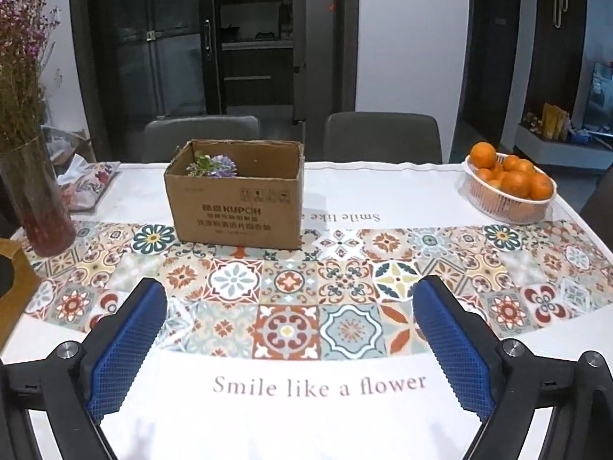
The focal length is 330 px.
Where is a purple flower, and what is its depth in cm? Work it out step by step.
Pixel: (219, 163)
Endpoints: (189, 165), (236, 166)
Apparent size = √((236 - 189)² + (166 - 165)²) = 47 px
True size ≈ 9.3 cm
Distance = focal length × true size / apparent size = 330 × 9.3 / 47 = 65.3 cm
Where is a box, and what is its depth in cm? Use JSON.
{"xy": [236, 202], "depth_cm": 54.4}
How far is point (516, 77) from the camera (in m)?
2.353
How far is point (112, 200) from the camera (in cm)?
74.0
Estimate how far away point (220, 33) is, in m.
1.605
